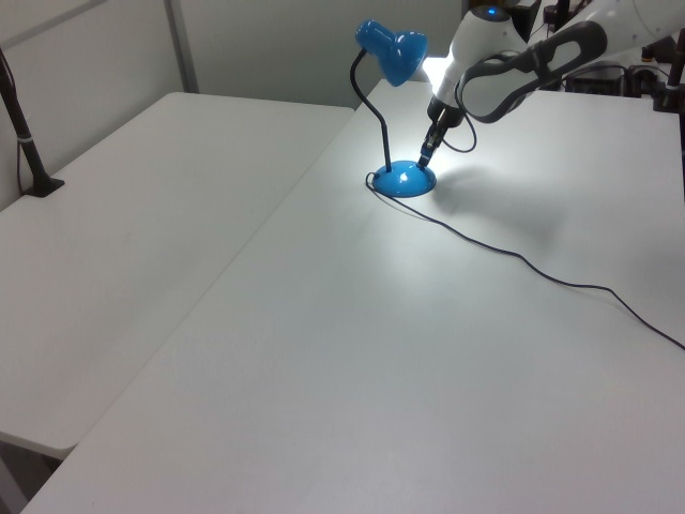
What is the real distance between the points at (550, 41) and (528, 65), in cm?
4.9
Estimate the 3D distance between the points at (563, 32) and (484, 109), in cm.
17.1
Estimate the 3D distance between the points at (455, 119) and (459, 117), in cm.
0.9
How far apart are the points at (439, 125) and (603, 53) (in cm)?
37.0
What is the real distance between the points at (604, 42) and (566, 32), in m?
0.056
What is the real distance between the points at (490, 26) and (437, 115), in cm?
20.8
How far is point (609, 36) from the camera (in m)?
0.967
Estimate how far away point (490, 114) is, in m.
1.099
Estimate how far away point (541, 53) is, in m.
1.013
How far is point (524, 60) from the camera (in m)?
1.031
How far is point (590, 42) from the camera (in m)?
0.971
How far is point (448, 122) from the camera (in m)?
1.279
